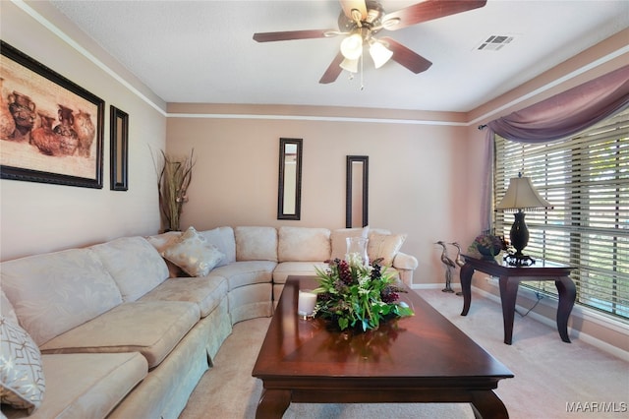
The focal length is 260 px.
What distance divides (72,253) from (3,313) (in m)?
0.63

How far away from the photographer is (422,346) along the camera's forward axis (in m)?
1.23

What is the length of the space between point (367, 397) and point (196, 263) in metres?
2.01

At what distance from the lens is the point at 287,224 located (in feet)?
12.5

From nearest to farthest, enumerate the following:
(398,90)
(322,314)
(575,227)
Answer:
(322,314), (575,227), (398,90)

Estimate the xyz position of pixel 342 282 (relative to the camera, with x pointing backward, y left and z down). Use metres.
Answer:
(-1.50, -0.16, 0.42)

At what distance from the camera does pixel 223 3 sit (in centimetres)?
186

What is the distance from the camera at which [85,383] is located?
982 millimetres

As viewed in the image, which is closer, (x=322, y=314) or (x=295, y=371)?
(x=295, y=371)

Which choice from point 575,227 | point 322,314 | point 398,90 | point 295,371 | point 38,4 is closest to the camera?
point 295,371

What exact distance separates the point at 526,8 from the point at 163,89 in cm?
369

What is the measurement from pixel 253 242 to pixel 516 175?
3.34 meters

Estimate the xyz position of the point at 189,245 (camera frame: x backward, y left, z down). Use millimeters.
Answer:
(-2590, 1236, 354)

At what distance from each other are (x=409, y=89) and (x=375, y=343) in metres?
2.98

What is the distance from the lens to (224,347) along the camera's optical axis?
219 cm

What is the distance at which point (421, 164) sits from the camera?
12.8ft

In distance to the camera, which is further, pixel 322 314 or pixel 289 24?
pixel 289 24

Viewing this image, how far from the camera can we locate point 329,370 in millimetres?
1039

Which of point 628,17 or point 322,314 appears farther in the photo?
point 628,17

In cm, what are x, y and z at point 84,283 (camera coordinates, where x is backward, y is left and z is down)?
(-157, 138, 44)

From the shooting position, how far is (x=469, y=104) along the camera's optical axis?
144 inches

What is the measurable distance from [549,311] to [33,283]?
13.3 feet

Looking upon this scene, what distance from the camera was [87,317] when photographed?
1.51 meters
